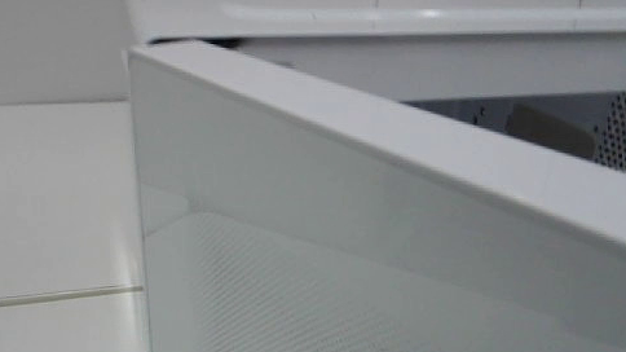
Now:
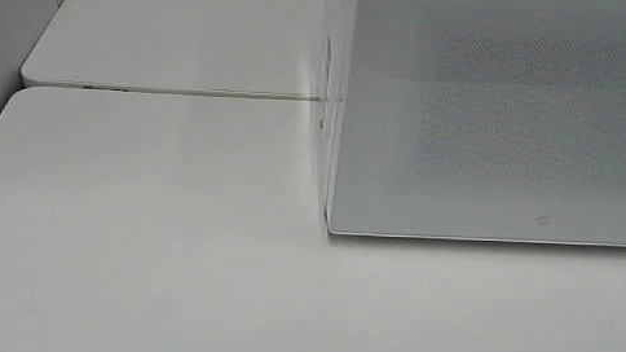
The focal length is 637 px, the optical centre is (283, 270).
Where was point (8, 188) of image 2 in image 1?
out of view
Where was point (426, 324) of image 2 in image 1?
out of view
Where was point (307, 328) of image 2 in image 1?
out of view
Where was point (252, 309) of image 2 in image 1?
out of view
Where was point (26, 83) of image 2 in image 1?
out of view
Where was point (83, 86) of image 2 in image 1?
out of view
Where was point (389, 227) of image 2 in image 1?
out of view
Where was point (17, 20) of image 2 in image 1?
out of view
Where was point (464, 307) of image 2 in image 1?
out of view
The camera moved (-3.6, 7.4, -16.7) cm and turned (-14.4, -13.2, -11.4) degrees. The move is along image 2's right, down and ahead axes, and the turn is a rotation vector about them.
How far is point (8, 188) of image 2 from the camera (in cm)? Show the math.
In image 1: out of view, so can't triangulate
Estimated depth ≈ 57.3 cm
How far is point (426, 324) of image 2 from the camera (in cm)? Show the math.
In image 1: out of view, so can't triangulate
Estimated depth ≈ 46.4 cm
